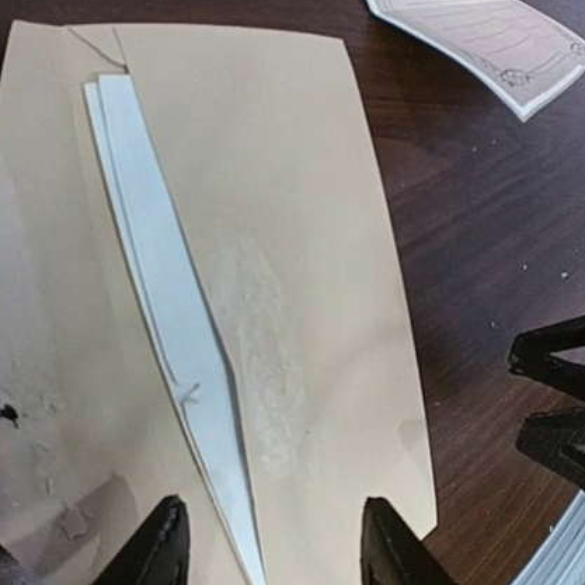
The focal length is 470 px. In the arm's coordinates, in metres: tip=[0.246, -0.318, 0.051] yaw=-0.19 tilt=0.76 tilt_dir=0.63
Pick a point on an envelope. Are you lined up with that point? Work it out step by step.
Envelope: at (79, 442)
Spot straight below the gripper: (193, 467)
Gap right in the picture ≈ -0.033 m
Gap up in the picture ≈ 0.010 m
Picture right, in the arm's axes = (cos(yaw), sin(yaw)) = (cos(-0.19), sin(-0.19)) = (0.982, -0.189)
Picture up, in the arm's axes = (-sin(yaw), cos(yaw)) = (0.189, 0.982)
Move = gap right × picture right + gap up × picture up = -0.033 × (0.982, -0.189) + 0.010 × (0.189, 0.982) = (-0.031, 0.016) m
New position = tip + move = (0.246, -0.318) + (-0.031, 0.016) = (0.215, -0.302) m
Distance to move = √((-0.031)² + 0.016²) = 0.035 m
Lined up (within 0.02 m)? 0.035 ≥ 0.02, so no
